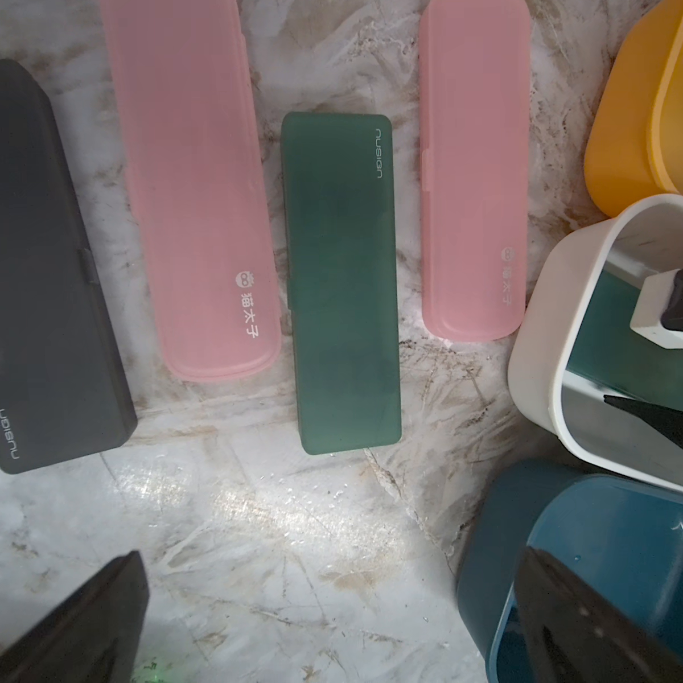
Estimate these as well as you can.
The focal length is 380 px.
**Question:** Suppose the black case at (3, 259) gets nudged to the left in the picture; would it end up more centred?
**Answer:** no

**Question:** To push the pink case at (193, 189) off the nearer of the photo's left and right edges, which side of it do I poke, right or left?
**Answer:** right

**Question:** Starting at the middle of the photo, does the path to the pink case at (193, 189) head towards or away from the right border?
**Answer:** away from

